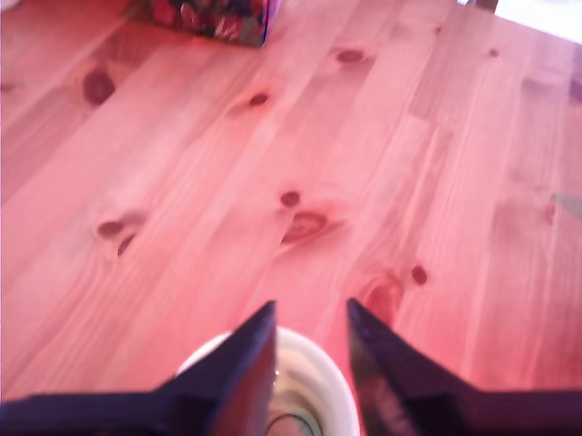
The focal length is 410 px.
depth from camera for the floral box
Around 15.0 inches
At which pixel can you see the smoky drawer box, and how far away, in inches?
I can't tell, because I don't see any smoky drawer box.
